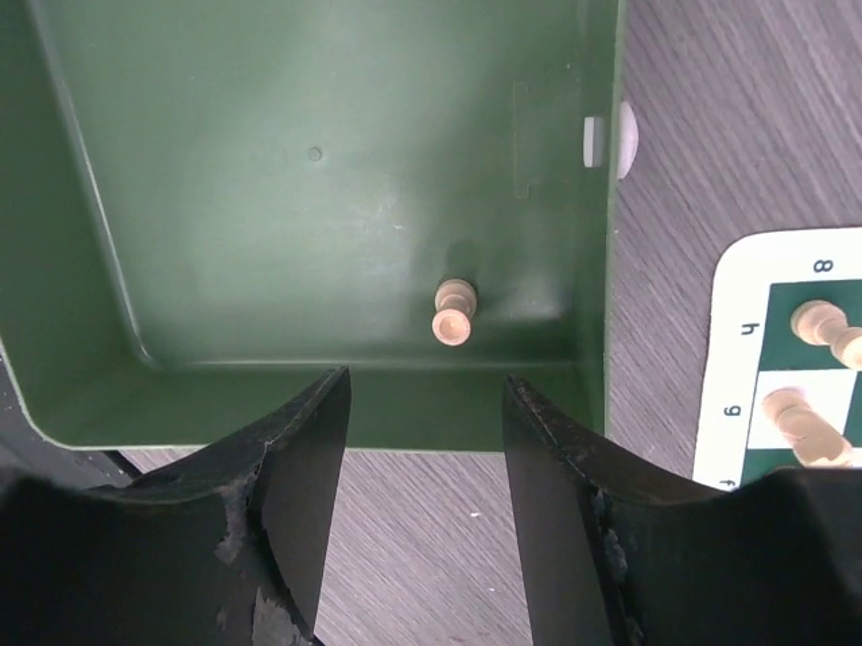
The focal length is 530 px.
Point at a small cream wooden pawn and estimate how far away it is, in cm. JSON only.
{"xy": [455, 295], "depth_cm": 19.7}
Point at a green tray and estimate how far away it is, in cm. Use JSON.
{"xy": [247, 187], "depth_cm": 20.3}
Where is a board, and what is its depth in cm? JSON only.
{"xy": [773, 272], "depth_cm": 19.3}
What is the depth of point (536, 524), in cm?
9.8
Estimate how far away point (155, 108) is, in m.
0.194
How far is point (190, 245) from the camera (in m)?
0.214
